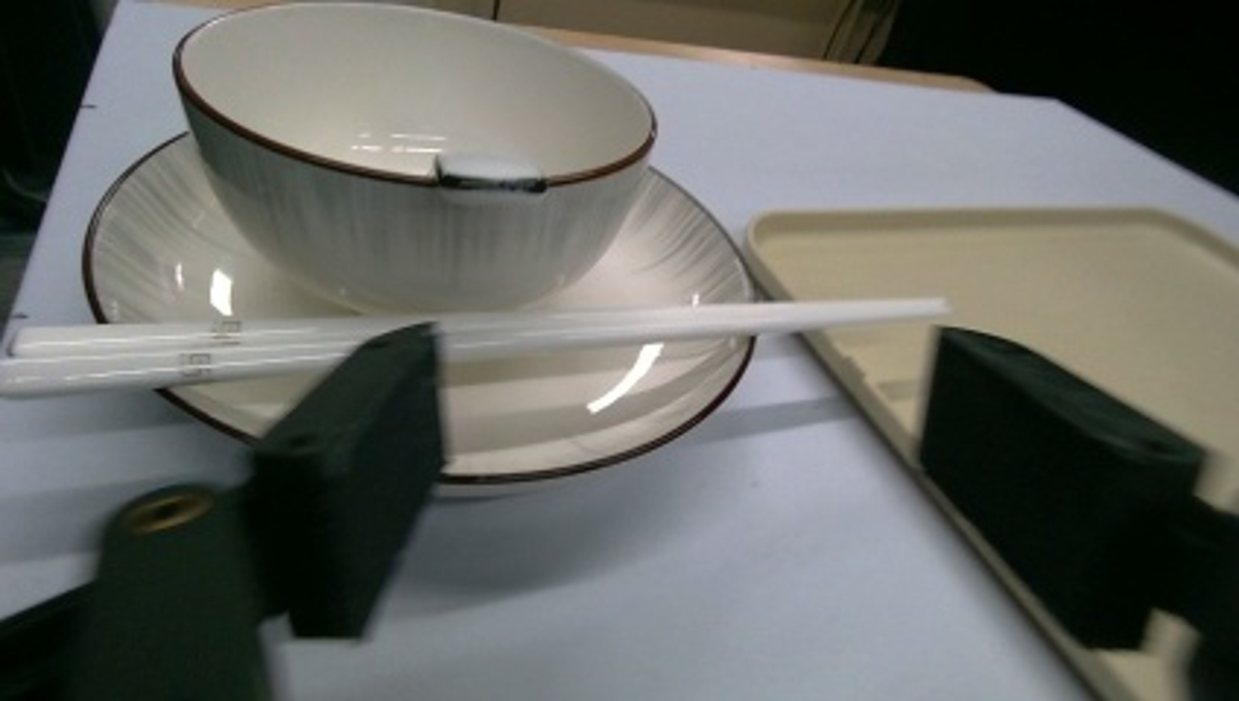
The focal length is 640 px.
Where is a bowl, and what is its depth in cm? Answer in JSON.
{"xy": [425, 141], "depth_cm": 21.4}
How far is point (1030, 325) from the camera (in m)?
0.300
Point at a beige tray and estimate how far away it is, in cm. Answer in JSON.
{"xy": [1103, 284], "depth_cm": 35.9}
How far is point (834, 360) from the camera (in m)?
0.227
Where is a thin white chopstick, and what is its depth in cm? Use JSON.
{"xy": [153, 357], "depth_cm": 11.5}
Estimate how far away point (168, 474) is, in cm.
14.5
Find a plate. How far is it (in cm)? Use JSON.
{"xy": [553, 416], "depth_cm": 18.2}
